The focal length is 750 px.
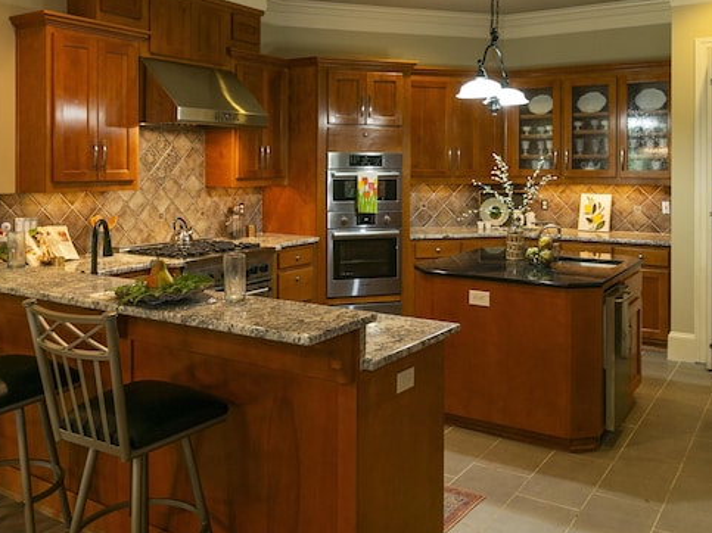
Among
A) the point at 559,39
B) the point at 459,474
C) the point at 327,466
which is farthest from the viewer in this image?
the point at 559,39

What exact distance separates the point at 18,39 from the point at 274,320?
3.15 metres

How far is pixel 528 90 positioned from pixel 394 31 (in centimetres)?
137

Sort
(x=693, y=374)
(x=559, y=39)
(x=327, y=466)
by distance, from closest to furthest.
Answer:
(x=327, y=466), (x=693, y=374), (x=559, y=39)

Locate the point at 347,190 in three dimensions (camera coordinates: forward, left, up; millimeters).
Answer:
(6252, 74, 636)

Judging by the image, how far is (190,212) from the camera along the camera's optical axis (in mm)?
5740

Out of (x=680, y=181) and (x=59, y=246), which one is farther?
(x=680, y=181)

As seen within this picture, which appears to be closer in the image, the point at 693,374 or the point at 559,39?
the point at 693,374

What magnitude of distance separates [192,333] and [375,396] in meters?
0.67

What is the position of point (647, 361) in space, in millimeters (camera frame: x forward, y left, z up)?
(5851, -2272, -740)

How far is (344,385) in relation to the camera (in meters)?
2.28

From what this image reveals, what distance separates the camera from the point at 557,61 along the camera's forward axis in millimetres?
6949

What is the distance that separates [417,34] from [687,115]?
101 inches

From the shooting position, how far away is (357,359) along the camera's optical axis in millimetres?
2269

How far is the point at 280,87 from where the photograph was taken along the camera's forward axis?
241 inches

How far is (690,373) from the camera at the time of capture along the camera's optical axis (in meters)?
5.54

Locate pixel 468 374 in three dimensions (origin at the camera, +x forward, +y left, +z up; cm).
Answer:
(425, -63, -61)

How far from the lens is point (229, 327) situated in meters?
2.30

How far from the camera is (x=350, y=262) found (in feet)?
20.7

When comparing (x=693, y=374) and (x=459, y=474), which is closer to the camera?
(x=459, y=474)

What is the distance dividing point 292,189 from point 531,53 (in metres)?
2.72

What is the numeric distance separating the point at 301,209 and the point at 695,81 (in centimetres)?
321

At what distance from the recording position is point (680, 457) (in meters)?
3.95
